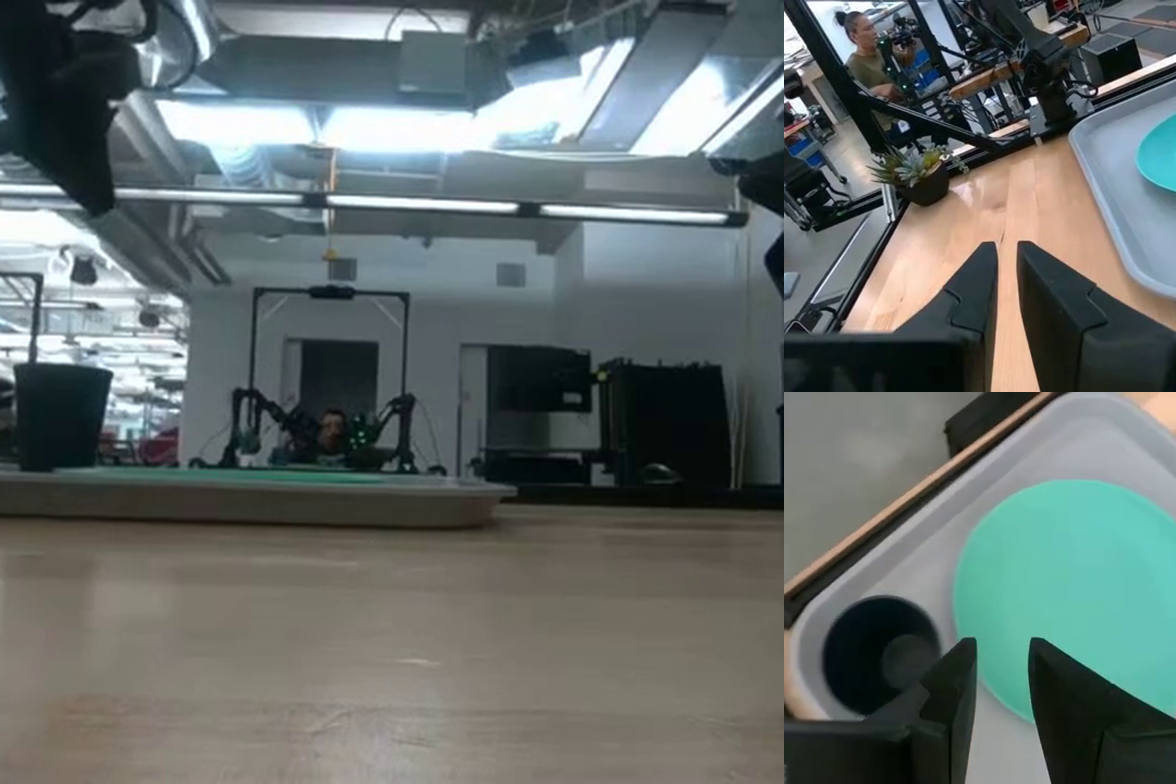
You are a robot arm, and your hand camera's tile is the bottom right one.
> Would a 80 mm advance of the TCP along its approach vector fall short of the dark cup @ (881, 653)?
yep
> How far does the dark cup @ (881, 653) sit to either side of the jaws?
Best guess: 9.6 cm left.
